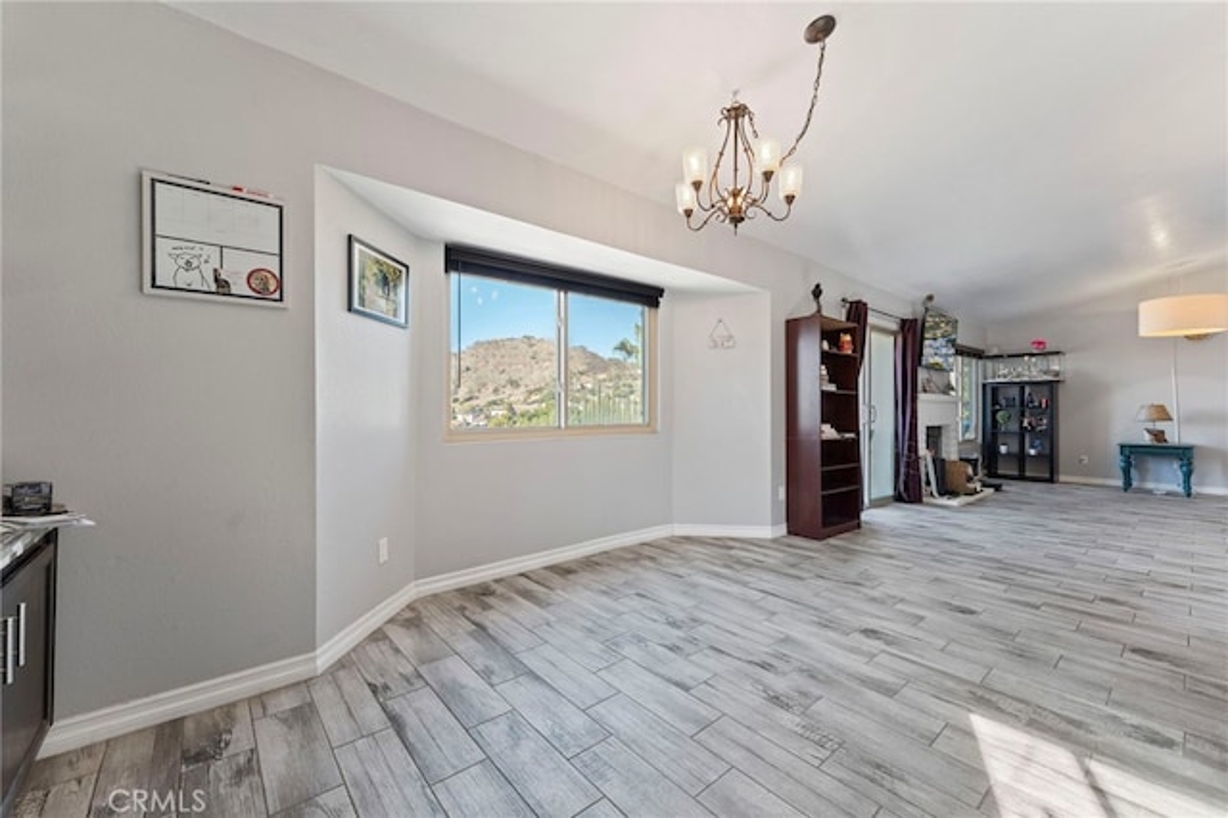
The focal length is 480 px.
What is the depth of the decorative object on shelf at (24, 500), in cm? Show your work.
Endpoints: (3, 498), (53, 498)
Actual span ≈ 15.9 cm
Span in pixels = 53 − 3 = 50 px
Depth = focal length × actual span / span in pixels = 480 × 15.9 / 50 = 152.6 cm
